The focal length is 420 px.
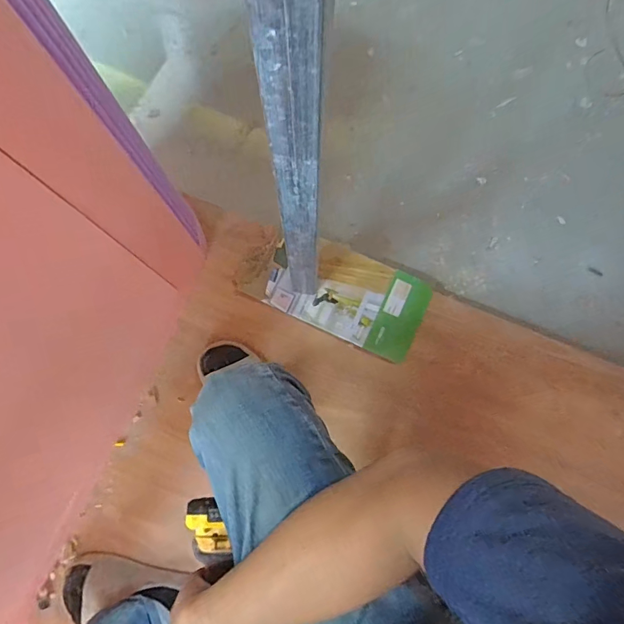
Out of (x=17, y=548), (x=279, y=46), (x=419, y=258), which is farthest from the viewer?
(x=419, y=258)

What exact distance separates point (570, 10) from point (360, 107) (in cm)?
60.5

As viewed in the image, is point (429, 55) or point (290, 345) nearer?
point (290, 345)

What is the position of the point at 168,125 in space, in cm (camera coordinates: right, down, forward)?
(-39.3, -51.0, 114.5)

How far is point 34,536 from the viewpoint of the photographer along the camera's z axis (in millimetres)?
785

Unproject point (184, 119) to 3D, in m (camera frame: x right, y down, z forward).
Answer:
(-0.351, -0.532, 1.154)

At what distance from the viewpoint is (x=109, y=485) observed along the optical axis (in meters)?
0.847

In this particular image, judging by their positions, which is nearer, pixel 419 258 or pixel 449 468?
pixel 449 468

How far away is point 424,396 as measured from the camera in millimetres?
878

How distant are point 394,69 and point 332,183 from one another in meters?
0.322

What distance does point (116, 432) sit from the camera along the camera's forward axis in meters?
0.853

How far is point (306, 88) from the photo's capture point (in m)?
0.312

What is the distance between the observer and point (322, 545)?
1.044ft

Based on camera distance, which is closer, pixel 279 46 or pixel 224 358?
pixel 279 46

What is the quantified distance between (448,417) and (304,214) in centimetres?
58.2

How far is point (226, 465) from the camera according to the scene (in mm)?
370

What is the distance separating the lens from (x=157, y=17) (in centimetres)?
113.3

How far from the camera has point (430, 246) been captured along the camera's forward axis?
3.337ft

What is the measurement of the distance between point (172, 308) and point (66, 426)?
11.56 inches

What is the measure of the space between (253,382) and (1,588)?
800mm

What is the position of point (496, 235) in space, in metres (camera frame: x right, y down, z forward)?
(0.451, -0.187, 1.018)

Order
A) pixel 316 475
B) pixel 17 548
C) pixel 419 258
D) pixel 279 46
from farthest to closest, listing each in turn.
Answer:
1. pixel 419 258
2. pixel 17 548
3. pixel 316 475
4. pixel 279 46

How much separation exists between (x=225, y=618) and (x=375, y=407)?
56.9 cm
